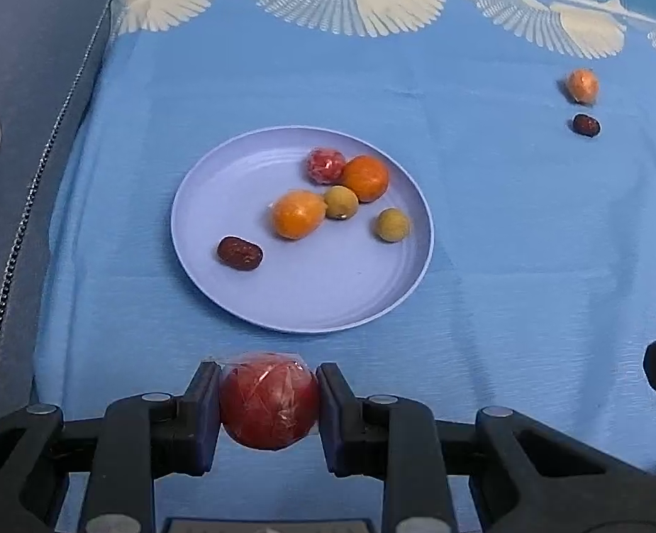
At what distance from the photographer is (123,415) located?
0.092 meters

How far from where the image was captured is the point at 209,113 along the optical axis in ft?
1.595

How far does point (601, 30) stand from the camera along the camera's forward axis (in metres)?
0.656

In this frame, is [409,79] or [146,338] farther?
[409,79]

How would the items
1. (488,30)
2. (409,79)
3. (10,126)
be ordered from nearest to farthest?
(10,126)
(409,79)
(488,30)

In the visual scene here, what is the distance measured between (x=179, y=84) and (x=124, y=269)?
0.231 m

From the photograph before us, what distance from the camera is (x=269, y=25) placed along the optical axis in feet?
1.891

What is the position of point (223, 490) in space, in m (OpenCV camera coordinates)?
(-0.062, 0.139, 0.301)

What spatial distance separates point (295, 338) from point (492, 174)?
25.0cm

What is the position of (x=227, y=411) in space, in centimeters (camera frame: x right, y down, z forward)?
(-2.5, 3.7, 13.0)

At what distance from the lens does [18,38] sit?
0.342 meters

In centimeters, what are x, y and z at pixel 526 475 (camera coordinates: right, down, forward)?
(3.2, 3.3, 7.4)

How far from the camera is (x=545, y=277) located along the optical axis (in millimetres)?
412

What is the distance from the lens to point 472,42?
593 millimetres

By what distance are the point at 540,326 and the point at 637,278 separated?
0.122m

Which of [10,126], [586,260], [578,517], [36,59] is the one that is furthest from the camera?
[586,260]

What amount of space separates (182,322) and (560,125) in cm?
43.9

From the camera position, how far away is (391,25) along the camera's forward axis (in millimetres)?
595

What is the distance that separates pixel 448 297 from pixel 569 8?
0.573 meters

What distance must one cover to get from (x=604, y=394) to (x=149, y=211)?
15.27 inches

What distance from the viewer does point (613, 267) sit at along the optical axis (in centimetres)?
42.2

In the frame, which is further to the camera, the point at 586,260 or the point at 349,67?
the point at 349,67
